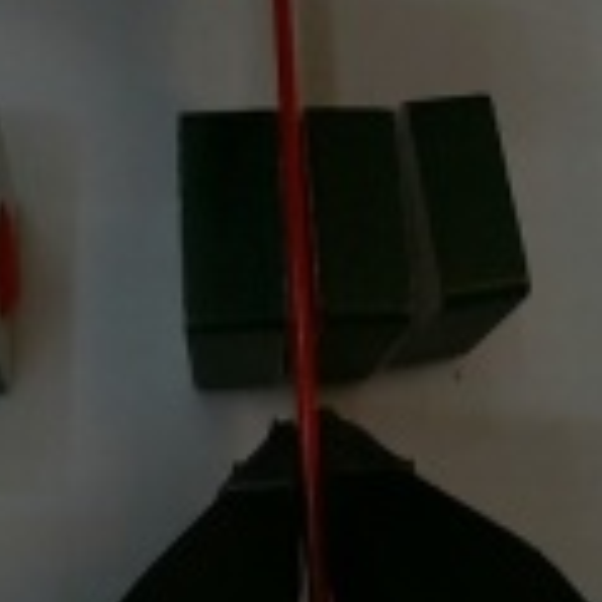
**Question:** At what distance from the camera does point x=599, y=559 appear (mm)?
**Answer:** 174 mm.

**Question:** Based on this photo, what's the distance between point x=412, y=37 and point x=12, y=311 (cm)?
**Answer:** 11.2 cm.

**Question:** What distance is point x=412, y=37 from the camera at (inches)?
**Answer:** 8.1 in.

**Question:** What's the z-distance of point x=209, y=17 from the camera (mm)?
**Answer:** 198 mm.

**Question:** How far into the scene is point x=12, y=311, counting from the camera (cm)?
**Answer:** 16.5 cm.

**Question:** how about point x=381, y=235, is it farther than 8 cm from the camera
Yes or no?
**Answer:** Yes.

